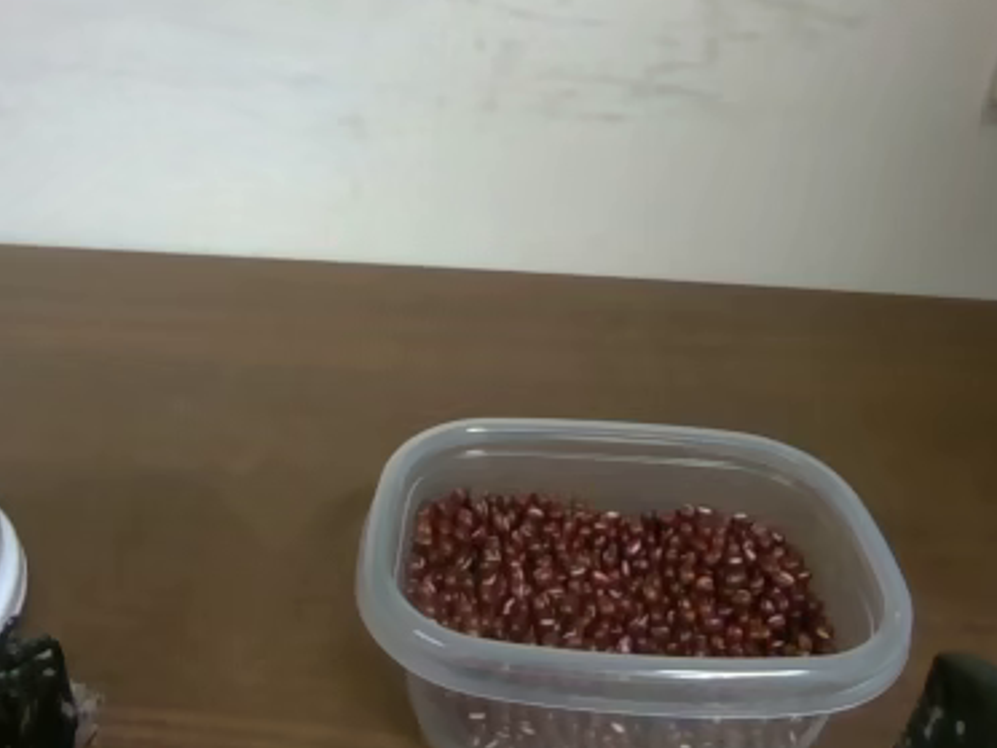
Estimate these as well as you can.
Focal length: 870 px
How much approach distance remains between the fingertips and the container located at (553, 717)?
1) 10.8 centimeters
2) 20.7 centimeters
1)
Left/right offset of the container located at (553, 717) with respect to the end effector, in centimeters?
1.4 centimeters to the right
